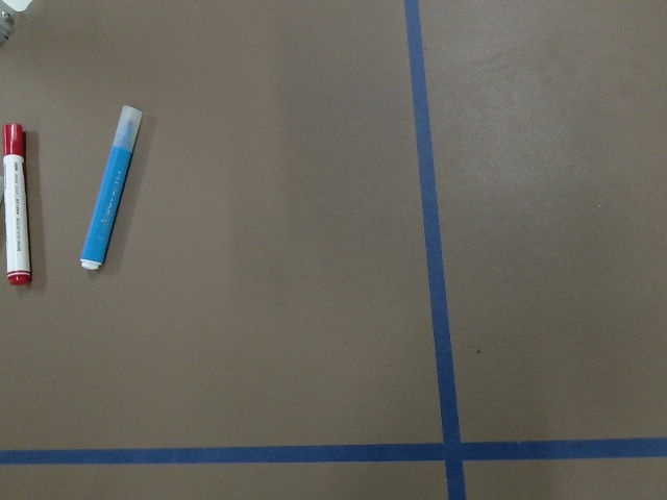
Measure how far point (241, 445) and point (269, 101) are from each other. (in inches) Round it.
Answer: About 10 inches apart.
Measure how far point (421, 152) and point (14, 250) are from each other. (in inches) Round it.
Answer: About 13 inches apart.
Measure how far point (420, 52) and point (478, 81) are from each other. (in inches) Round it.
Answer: About 2 inches apart.
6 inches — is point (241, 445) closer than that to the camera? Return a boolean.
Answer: False
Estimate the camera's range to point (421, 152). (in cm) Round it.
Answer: Somewhere near 33 centimeters.
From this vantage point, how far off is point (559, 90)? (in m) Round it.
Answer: Looks like 0.32 meters.
